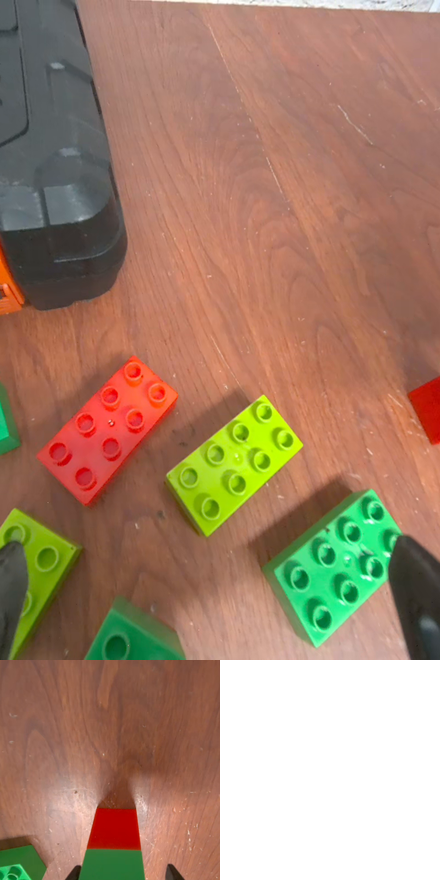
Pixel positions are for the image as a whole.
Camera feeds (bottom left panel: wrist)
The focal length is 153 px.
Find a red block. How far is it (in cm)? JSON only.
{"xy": [114, 827], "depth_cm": 10.1}
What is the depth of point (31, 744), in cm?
10.1
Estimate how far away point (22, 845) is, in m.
0.14
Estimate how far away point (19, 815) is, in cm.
12.4
